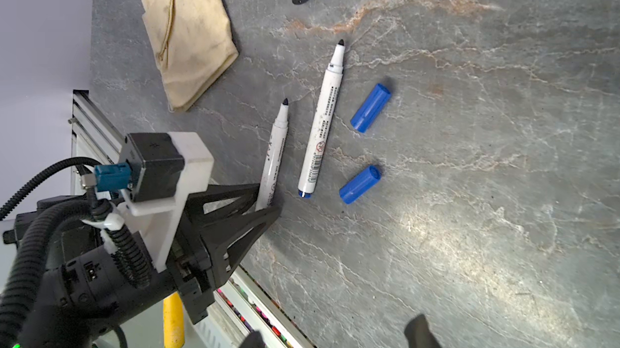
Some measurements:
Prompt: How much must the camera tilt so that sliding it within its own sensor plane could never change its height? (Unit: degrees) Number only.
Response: 42

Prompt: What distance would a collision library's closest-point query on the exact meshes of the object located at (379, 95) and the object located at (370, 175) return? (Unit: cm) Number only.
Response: 2.5

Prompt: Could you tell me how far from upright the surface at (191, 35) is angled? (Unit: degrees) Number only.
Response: 89

